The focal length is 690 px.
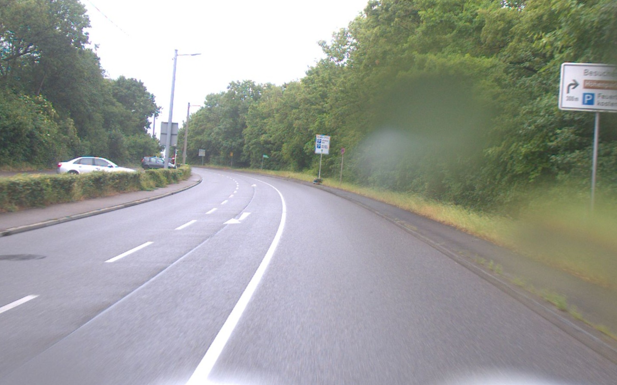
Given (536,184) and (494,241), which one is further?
(536,184)

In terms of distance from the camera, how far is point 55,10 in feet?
222

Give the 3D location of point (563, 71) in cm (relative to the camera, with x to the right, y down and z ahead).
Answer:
(574, -259, 1520)

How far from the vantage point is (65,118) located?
78.3 m

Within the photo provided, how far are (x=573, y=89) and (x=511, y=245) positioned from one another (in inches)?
164

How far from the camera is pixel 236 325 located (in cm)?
696

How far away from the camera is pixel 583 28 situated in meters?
17.1

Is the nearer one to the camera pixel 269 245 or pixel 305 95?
pixel 269 245

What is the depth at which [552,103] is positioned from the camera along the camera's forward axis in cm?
1739

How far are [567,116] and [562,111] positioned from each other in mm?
382

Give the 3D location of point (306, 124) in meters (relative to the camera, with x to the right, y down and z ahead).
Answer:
(-0.14, -7.25, 77.31)

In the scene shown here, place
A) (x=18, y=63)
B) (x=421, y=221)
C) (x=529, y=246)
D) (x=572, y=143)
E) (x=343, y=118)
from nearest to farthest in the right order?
(x=529, y=246), (x=572, y=143), (x=421, y=221), (x=343, y=118), (x=18, y=63)

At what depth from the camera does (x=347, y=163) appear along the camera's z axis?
196ft

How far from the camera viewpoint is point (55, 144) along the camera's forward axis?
6518 centimetres

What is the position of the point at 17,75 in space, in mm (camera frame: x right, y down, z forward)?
(-28124, -10850, 68934)

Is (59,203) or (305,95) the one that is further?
(305,95)

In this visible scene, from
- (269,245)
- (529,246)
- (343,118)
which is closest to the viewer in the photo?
(529,246)

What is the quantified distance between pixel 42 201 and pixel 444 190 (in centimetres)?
1824

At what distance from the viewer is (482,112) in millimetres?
23038

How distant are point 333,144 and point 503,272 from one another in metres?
63.9

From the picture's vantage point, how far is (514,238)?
44.2 feet

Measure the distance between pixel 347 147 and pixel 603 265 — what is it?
50200 millimetres

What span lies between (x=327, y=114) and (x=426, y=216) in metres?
54.1
